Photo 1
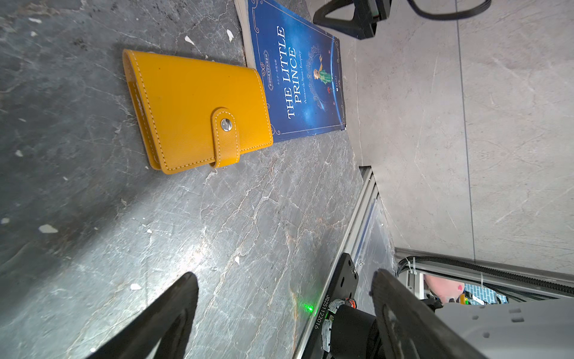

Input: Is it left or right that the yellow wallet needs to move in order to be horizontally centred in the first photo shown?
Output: Right
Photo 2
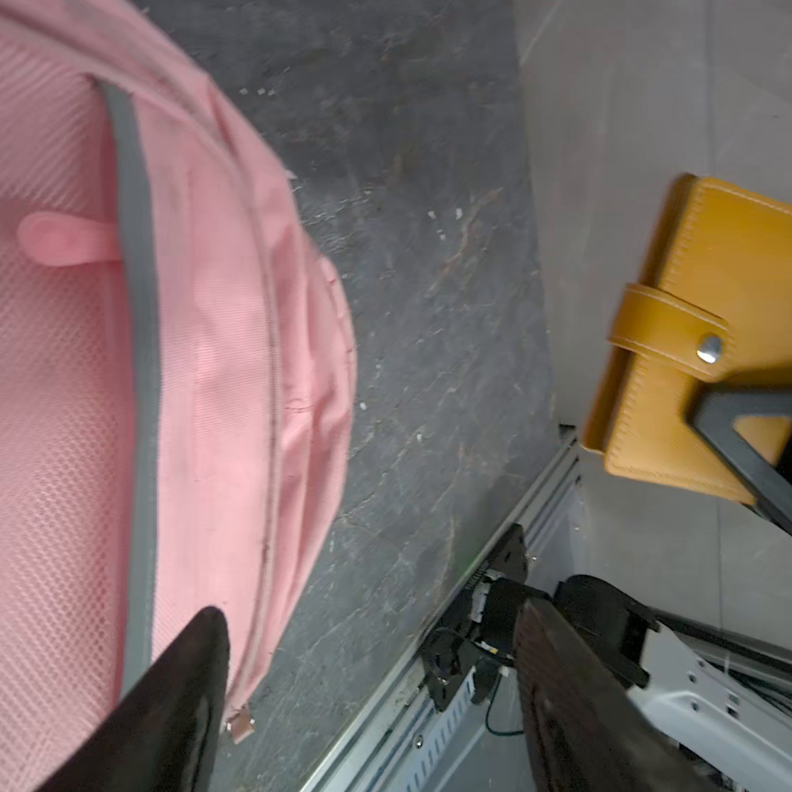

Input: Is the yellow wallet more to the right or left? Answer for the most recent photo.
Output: Right
